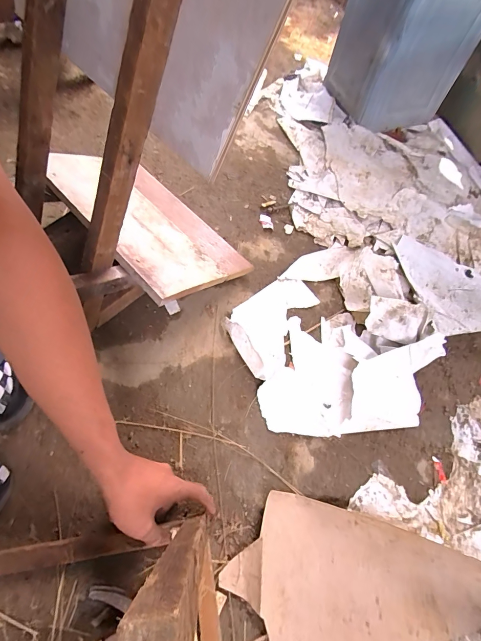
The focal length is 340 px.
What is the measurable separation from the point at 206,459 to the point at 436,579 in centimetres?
32.5

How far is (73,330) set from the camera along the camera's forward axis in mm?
301

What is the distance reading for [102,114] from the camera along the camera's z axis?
794 millimetres

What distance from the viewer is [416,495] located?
19.08 inches

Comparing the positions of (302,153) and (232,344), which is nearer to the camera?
(232,344)

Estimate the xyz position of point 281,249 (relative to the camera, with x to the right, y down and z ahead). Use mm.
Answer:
(80, -141, 662)

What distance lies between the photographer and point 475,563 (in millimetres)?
417

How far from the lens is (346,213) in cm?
71.9

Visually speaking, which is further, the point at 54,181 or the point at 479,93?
the point at 479,93

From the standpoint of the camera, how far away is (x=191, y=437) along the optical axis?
491 millimetres

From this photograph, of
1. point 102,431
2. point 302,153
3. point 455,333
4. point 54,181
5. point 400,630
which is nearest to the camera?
point 102,431

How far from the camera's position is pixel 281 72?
0.97 m

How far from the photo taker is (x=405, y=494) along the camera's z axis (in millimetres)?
483

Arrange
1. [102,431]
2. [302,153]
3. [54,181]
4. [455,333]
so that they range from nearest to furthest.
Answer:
[102,431]
[54,181]
[455,333]
[302,153]

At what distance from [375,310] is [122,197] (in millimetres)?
411

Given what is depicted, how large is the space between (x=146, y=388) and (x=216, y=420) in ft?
0.39

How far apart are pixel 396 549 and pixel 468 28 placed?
108.3cm

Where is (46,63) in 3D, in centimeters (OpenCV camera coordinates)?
(-22.4, -29.8, 37.8)

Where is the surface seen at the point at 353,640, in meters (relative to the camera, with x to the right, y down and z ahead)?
(0.134, 0.380, 0.407)

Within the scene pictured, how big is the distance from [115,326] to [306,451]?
0.36m

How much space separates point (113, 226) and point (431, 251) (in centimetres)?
60.5

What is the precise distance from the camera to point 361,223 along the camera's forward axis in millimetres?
708

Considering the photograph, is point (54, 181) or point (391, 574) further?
point (54, 181)
